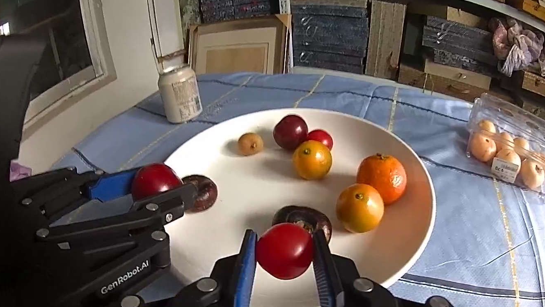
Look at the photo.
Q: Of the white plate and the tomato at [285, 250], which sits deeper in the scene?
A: white plate
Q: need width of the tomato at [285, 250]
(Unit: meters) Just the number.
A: 0.026
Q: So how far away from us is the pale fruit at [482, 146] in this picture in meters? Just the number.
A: 0.262
